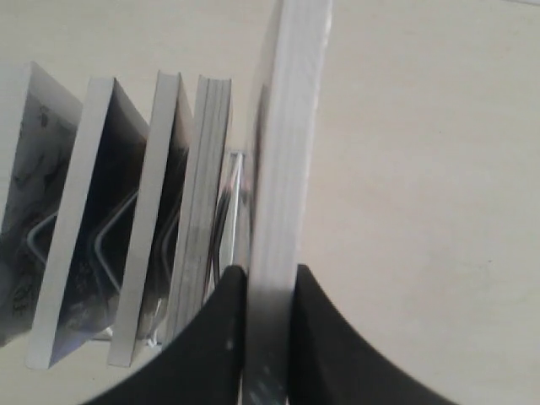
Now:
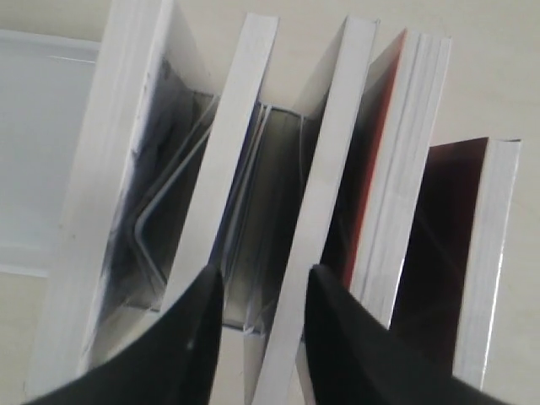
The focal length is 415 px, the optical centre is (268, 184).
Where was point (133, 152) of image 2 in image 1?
[16, 178]
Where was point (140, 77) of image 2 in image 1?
[17, 128]
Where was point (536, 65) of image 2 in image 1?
[391, 93]
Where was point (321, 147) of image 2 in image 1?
[148, 160]
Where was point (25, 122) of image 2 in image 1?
out of view
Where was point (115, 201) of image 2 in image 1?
[2, 212]
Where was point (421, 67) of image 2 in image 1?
[206, 101]
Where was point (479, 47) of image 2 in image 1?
[344, 85]
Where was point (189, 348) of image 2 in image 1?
on the gripper
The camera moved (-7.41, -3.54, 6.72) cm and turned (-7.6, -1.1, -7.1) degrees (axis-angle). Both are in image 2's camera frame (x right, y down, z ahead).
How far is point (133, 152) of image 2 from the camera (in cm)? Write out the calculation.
Same point in image 1: (16, 178)
Lens distortion: small
Corrected for the turn = (16, 178) rotated by (7.6, 1.1, 7.1) degrees = (29, 92)
Disparity in x = 29 - 133 = -104 px
Pixels from centre = 29 - 268 = -239 px
Depth = (focal length · move right - pixels from centre · move ahead) / disparity = (415 · (-7.41) - (-239) · 6.72) / (-104) = (-3075.15 - (-1606.08)) / (-104) = -1469.07 / (-104) = 14.1 cm
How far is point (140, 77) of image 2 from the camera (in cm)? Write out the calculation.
Same point in image 1: (17, 128)
Lens distortion: small
Corrected for the turn = (17, 128) rotated by (7.6, 1.1, 7.1) degrees = (32, 41)
Disparity in x = 32 - 140 = -108 px
Pixels from centre = 32 - 268 = -236 px
Depth = (focal length · move right - pixels from centre · move ahead) / disparity = (415 · (-7.41) - (-236) · 6.72) / (-108) = (-3075.15 - (-1585.92)) / (-108) = -1489.23 / (-108) = 13.8 cm
